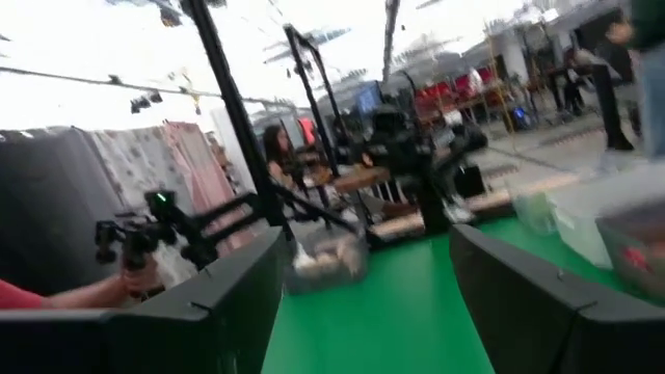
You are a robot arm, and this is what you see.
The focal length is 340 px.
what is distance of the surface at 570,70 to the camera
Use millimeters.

4552 mm.

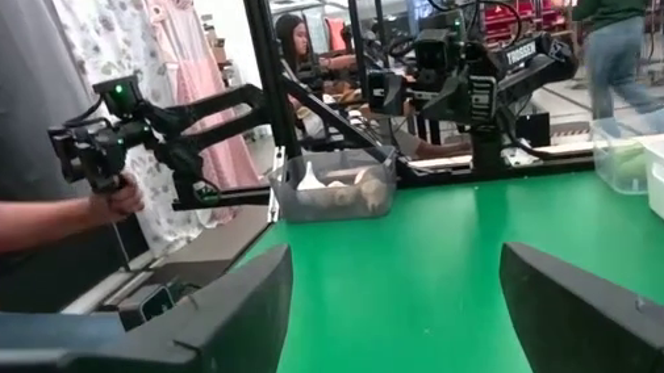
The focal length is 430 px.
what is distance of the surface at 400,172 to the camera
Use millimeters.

815 mm.

